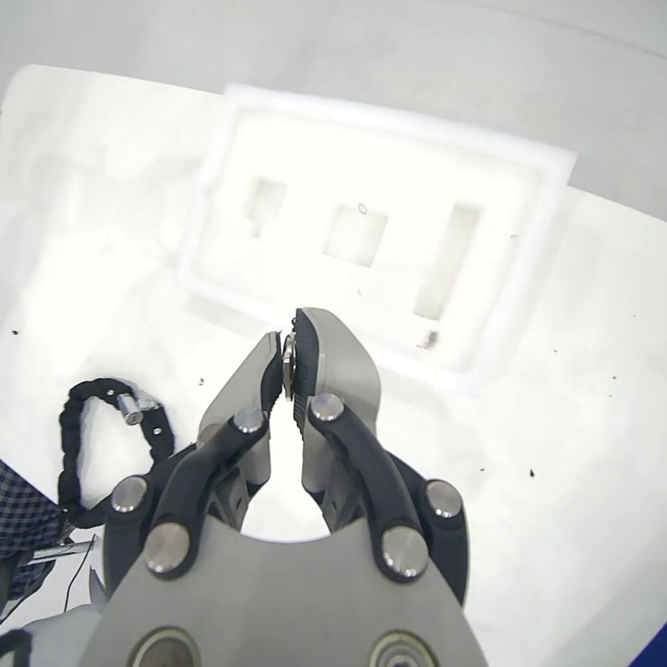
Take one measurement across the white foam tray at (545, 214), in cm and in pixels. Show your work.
True size: about 31.5 cm
Edge pixels: (201, 177), (531, 278)
Size in pixels = sqrt((531 - 201)^2 + (278 - 177)^2) = 345 px
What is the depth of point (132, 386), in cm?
40.3
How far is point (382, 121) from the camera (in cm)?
26.2
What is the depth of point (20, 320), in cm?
45.5
